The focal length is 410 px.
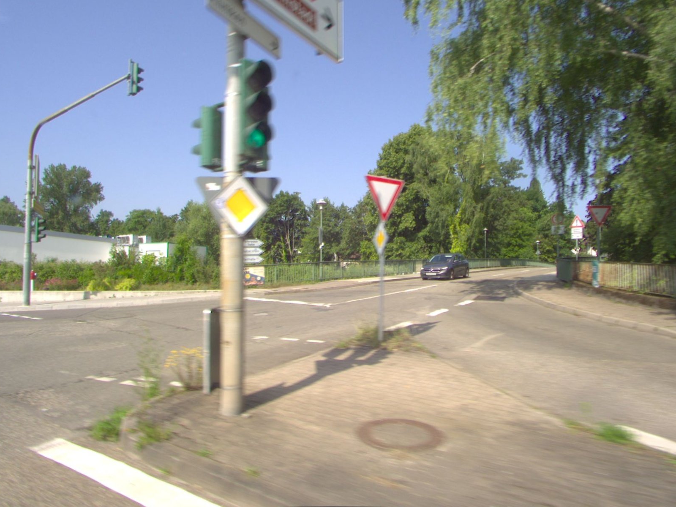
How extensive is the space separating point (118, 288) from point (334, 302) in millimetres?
9749

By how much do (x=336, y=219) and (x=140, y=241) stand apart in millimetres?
40907

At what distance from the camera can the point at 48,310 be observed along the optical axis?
532 inches

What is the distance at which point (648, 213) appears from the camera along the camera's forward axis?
1121 cm

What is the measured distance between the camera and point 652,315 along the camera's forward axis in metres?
10.0

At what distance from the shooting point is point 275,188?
4.09m

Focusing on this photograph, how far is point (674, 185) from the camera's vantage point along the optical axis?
11614 millimetres

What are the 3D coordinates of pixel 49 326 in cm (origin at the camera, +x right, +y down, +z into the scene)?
(-717, 175, 1020)

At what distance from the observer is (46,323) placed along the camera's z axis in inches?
425

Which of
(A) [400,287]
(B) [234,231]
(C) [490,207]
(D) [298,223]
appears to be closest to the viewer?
(B) [234,231]

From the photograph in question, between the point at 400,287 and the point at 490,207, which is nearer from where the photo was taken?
the point at 400,287

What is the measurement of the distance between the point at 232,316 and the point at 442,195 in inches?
1388

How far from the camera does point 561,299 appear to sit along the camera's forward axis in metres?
13.2

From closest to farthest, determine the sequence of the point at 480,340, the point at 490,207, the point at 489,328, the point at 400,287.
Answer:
the point at 480,340, the point at 489,328, the point at 400,287, the point at 490,207

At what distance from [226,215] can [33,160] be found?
15.4 metres

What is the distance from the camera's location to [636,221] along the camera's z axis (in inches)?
450

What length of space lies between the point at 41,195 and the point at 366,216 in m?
38.9

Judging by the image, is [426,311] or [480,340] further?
[426,311]

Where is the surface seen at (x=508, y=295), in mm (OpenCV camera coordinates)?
(6521, 1555, 15912)

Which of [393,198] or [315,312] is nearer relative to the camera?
[393,198]

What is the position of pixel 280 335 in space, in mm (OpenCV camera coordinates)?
(-1187, 1608, 8466)

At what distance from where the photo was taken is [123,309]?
13.0 meters

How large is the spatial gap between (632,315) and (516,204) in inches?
1499
